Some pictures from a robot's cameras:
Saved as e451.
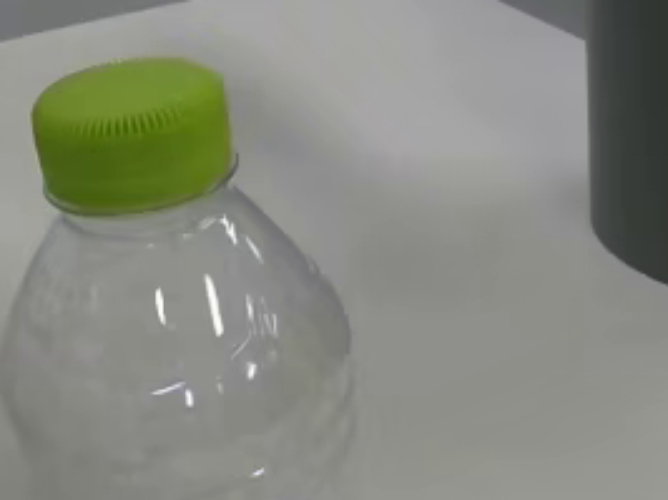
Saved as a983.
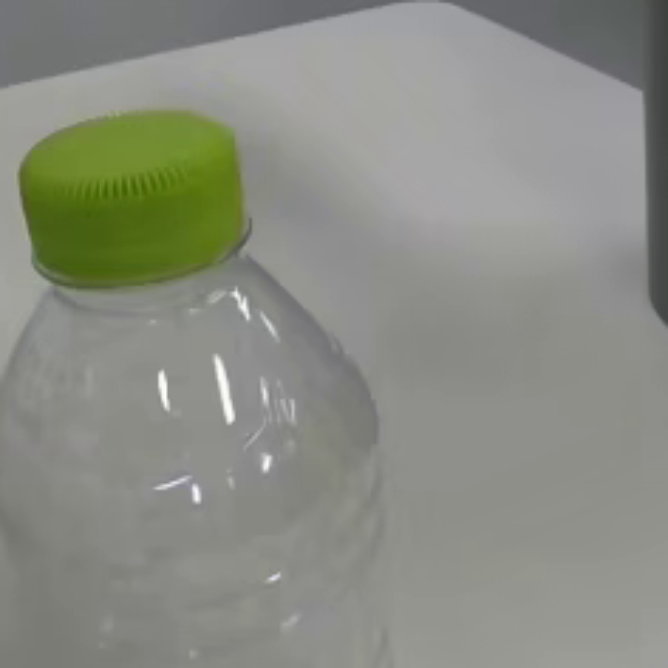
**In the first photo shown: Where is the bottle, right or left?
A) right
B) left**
B

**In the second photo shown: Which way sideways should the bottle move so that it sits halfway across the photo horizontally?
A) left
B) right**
B

